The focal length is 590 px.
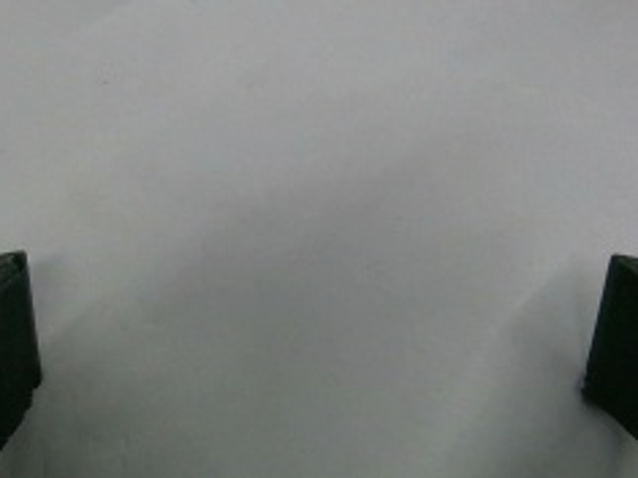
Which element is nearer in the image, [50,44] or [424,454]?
[424,454]

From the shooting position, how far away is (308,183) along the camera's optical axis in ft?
0.387

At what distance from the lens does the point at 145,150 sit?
118mm

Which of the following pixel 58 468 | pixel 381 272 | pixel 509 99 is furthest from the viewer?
pixel 509 99

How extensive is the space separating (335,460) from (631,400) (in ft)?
0.142

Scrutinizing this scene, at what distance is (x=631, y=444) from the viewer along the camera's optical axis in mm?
97

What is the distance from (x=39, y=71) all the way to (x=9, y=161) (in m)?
0.024

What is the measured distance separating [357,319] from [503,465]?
33 millimetres

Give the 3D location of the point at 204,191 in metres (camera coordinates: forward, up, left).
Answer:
(0.115, 0.009, 0.023)

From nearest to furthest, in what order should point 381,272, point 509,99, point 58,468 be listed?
point 58,468 → point 381,272 → point 509,99

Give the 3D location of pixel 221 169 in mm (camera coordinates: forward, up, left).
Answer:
(118, 14, 20)

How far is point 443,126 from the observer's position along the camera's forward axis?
0.418 ft

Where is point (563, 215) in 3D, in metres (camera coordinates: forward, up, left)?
(0.120, 0.005, -0.047)

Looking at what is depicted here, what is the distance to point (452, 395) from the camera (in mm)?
102

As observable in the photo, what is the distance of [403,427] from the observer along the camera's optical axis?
9.8 cm

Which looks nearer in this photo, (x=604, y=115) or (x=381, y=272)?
(x=381, y=272)

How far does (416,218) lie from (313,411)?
4.2 centimetres

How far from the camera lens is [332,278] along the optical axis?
10.9cm

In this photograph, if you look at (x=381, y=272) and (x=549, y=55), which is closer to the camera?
(x=381, y=272)

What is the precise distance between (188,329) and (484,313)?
5.3 cm

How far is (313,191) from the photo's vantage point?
0.117m

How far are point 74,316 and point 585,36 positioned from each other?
5.05 inches

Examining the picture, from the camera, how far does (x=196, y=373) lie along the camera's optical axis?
0.325 feet
